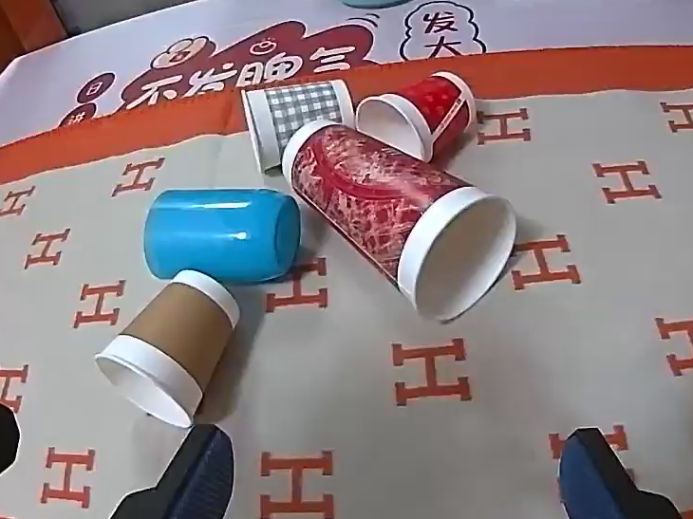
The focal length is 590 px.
Question: To move the blue cup at column 230, row 235 farther from the frame's centre, would a right or left pan of the camera help?
Answer: Right

Question: If the items were numbered upward starting from the bottom of the picture, which of the small red cup at column 420, row 120 or the paper cup at column 436, row 235 gets the smaller number?
Answer: The paper cup

Question: If this photo were flipped upside down, would the blue cup at column 230, row 235 appear below the small red cup at column 420, row 120?
Answer: No

Question: Taking x as the pixel column, increasing rightward, which object would argmax over x return: the blue cup at column 230, row 235 or the small red cup at column 420, row 120?
Answer: The small red cup

